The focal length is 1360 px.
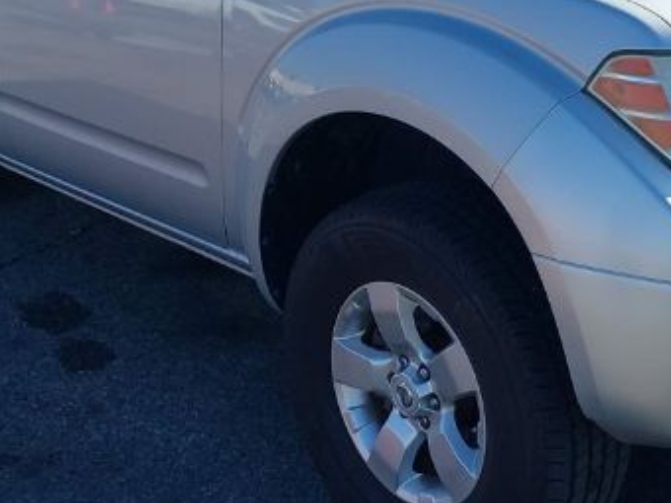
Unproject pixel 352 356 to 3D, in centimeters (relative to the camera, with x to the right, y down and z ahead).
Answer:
(4, 23, 302)

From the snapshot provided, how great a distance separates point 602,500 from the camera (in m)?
2.70

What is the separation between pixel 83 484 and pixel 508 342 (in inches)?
55.7

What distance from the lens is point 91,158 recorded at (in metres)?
3.96

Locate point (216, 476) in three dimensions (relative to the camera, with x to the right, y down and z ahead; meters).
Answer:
(-0.30, 0.57, 3.55)

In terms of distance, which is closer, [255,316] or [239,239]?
[239,239]

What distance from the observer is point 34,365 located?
4.26 m

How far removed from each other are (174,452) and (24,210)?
2.39m

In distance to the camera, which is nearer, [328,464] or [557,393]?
[557,393]

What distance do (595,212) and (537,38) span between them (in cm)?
38

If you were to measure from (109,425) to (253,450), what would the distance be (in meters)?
0.44

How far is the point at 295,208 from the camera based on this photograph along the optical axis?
335cm

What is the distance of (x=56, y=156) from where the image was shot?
164 inches

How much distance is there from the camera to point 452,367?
2.80 meters

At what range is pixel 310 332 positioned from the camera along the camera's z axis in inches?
122

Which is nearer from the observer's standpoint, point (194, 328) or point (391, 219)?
point (391, 219)

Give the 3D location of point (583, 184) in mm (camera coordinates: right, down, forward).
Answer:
(438, -118, 2385)

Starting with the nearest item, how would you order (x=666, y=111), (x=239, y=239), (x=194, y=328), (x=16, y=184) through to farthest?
1. (x=666, y=111)
2. (x=239, y=239)
3. (x=194, y=328)
4. (x=16, y=184)

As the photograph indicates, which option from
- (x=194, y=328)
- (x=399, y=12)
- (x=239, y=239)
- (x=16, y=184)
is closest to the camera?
(x=399, y=12)

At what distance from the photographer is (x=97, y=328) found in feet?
14.9

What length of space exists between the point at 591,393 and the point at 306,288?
0.81 m

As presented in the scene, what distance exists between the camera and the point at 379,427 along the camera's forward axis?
309 centimetres

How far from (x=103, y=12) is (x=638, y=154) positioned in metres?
1.83
